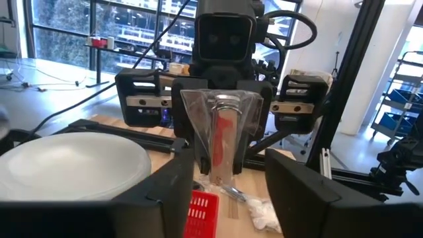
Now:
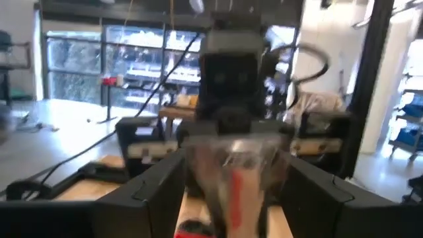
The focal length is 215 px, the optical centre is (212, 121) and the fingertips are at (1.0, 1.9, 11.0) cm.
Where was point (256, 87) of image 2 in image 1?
[246, 50]
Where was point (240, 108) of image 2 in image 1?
[230, 68]
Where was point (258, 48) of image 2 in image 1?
[251, 11]
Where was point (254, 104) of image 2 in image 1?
[243, 66]
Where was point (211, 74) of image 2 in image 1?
[205, 34]
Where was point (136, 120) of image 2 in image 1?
[134, 72]
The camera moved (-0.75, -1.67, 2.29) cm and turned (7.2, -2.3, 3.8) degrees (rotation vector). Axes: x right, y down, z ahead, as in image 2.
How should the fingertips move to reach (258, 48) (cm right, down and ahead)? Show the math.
Same point in image 1: (251, 11)
Lens distortion: small, but there's too little parallax to triangulate reliably
Estimated depth ≈ 16.7 cm
Right of the camera = (x - centre x) · depth / focal length = (258 - 212) · 16.7 / 215 = 3.6 cm
Down from the camera = (y - centre y) · depth / focal length = (48 - 121) · 16.7 / 215 = -5.7 cm
Offset = (right, down, depth) - fingertips = (3.6, -5.7, 16.7) - (1.0, 1.9, 11.0) = (2.6, -7.6, 5.7) cm
Between the fingers? no
